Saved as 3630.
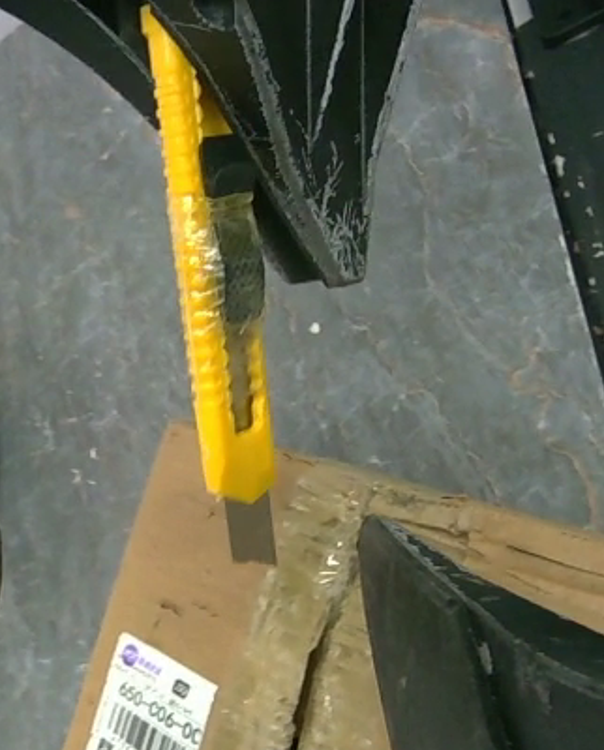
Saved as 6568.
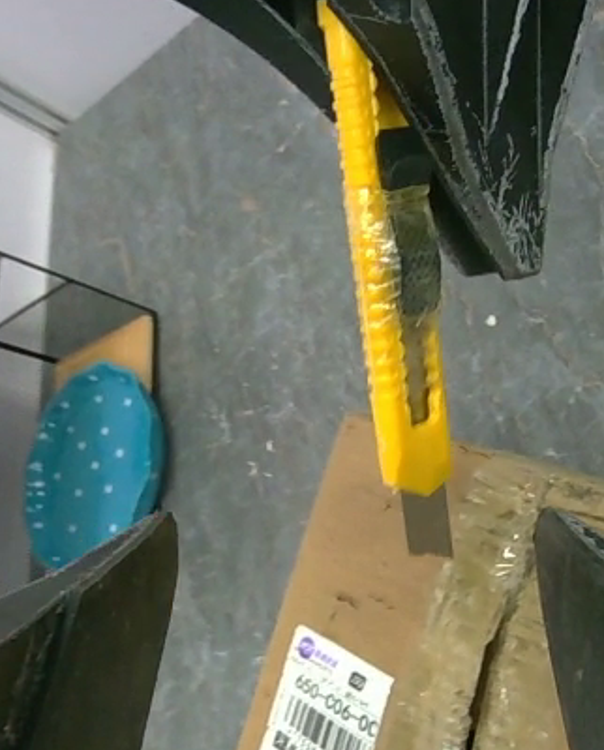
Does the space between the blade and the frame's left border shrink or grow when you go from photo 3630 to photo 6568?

grow

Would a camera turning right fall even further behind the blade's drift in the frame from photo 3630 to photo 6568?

no

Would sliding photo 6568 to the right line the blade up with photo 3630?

no

